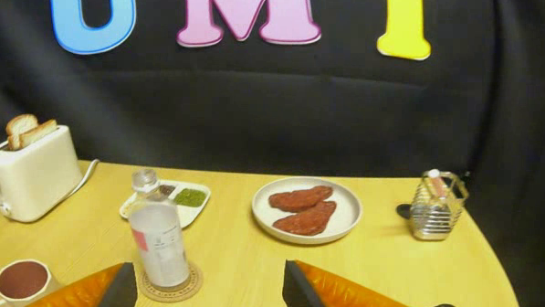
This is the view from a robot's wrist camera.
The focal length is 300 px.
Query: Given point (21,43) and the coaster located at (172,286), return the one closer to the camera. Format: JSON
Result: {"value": "coaster located at (172,286)"}
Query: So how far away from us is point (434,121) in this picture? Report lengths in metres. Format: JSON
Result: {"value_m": 0.755}
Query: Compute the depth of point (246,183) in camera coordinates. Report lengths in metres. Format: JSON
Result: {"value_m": 0.648}
